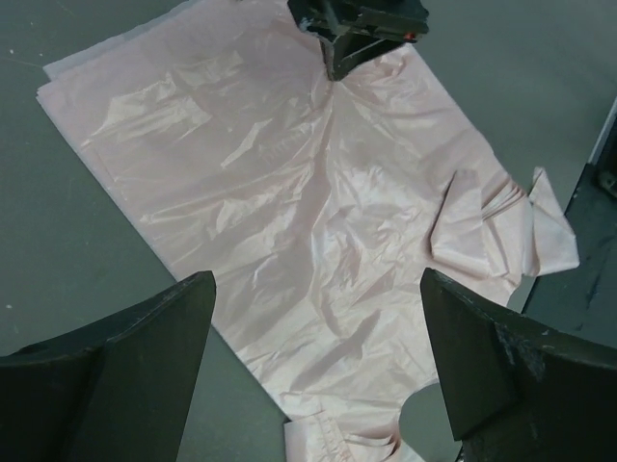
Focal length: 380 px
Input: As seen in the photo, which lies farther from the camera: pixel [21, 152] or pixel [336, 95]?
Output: Pixel [336, 95]
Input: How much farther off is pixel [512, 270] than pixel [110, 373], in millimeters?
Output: 301 mm
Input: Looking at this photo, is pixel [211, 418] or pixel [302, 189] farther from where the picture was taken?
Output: Pixel [302, 189]
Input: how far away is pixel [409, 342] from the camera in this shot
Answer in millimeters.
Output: 339 mm
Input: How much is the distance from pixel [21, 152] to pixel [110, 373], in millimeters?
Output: 299 mm
